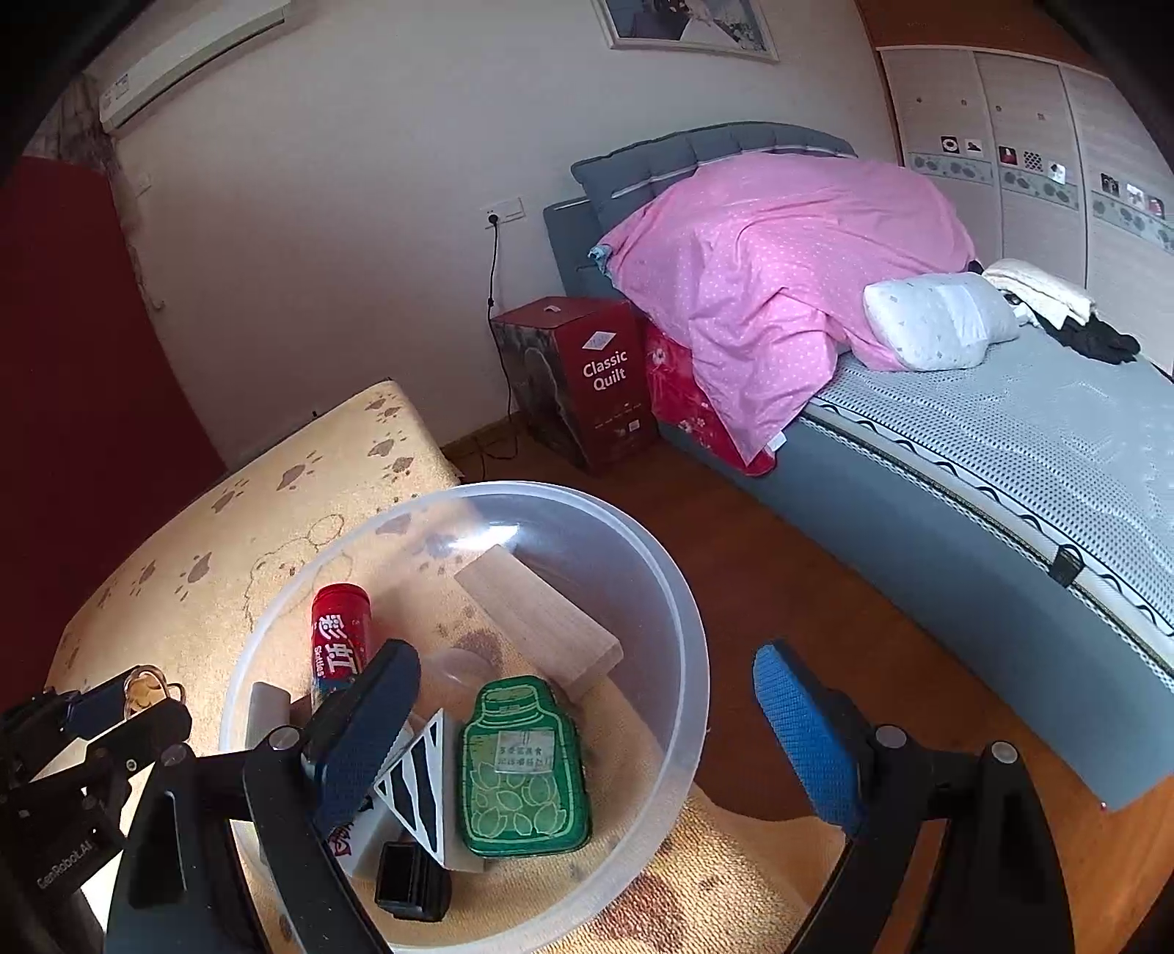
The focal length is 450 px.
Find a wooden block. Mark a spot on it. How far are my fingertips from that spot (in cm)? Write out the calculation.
Where the fingertips would meet: at (593, 643), depth ≈ 12.9 cm
Wooden block: at (569, 647), depth ≈ 17.3 cm
Ahead = object depth - fingertip depth = 17.3 - 12.9 = 4.4 cm
Right of the fingertips ≈ -0.9 cm
Down from the fingertips ≈ 1.4 cm
Total distance = √(ahead² + right² + down²) = √(4.4² + (-0.9)² + 1.4²) = 4.7 cm
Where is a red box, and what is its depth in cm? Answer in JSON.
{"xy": [572, 356], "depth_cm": 124.7}
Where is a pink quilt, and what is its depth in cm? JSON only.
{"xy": [752, 260], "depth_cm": 82.2}
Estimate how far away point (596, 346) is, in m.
1.269
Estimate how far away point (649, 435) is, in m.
1.491
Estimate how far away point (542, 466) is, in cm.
160.0
